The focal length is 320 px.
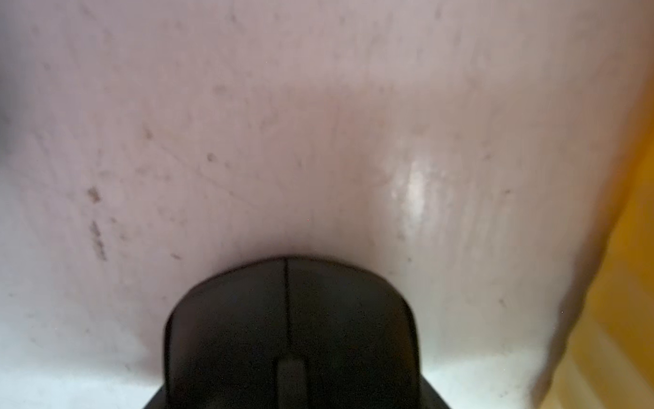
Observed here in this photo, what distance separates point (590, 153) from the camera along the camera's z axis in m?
0.07

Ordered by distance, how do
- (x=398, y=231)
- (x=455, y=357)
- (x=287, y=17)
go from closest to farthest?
1. (x=287, y=17)
2. (x=398, y=231)
3. (x=455, y=357)

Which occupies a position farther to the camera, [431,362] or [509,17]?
[431,362]

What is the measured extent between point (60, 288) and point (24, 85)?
0.05m

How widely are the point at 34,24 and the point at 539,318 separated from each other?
0.416 ft

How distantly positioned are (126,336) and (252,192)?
55mm

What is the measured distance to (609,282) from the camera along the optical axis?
2.92 inches

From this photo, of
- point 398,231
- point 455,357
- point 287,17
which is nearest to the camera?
point 287,17

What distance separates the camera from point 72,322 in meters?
0.08

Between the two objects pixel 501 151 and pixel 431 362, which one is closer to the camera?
pixel 501 151

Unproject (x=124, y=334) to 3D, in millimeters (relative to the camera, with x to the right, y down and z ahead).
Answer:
(-55, 33, 80)

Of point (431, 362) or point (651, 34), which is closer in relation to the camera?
point (651, 34)

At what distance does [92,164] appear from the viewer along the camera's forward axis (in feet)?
0.19

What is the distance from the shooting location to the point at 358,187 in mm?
67

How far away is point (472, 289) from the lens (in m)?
0.09

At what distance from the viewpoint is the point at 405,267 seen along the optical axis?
79 mm

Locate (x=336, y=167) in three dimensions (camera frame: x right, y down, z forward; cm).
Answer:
(0.1, -0.7, 6.4)

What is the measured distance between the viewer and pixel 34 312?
0.240 feet

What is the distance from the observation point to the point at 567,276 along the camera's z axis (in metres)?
0.09

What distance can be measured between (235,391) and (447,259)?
0.182ft

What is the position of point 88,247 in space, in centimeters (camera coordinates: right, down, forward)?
(-5.4, 0.9, 6.6)

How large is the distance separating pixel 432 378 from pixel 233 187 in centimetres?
8.4

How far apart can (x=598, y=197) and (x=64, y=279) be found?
121 millimetres
